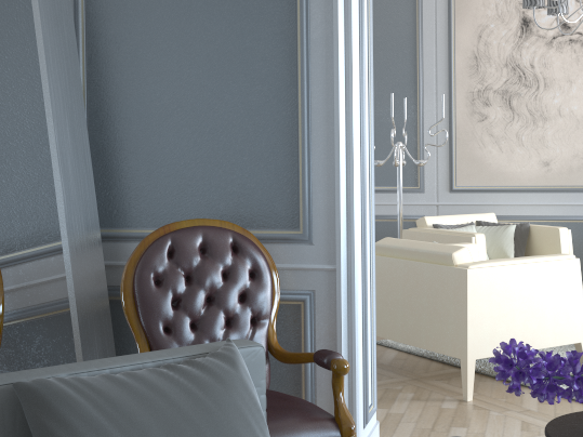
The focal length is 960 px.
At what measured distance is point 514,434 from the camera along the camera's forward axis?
3.50 m

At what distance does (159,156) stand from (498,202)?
378 cm

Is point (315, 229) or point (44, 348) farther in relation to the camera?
point (315, 229)

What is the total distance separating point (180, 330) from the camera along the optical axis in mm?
2844

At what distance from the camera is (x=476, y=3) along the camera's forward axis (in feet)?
21.1

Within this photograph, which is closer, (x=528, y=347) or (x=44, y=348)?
(x=528, y=347)

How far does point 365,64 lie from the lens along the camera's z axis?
10.2 feet

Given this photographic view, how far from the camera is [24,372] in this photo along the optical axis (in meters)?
1.60

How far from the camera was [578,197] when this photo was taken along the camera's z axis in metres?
6.36

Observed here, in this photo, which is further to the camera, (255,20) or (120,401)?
(255,20)

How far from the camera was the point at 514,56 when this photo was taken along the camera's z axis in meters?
6.40

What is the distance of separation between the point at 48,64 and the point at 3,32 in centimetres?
23

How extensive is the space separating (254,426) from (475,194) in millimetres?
5095

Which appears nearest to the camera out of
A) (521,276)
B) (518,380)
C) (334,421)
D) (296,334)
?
(518,380)

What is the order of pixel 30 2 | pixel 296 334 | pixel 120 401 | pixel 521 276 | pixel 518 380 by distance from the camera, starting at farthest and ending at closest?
pixel 521 276, pixel 296 334, pixel 30 2, pixel 518 380, pixel 120 401

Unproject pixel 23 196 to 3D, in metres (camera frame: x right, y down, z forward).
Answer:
(-0.77, -0.06, 2.77)

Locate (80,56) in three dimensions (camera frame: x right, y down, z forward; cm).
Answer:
(-71, -55, 324)

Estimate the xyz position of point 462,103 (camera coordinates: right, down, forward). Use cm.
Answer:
(117, -79, 651)

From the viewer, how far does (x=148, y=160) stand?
3219 mm

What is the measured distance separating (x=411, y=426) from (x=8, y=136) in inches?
72.4

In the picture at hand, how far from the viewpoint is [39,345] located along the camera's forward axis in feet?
9.11

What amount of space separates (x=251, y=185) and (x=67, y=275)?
2.11 feet

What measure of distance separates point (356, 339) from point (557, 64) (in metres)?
3.87
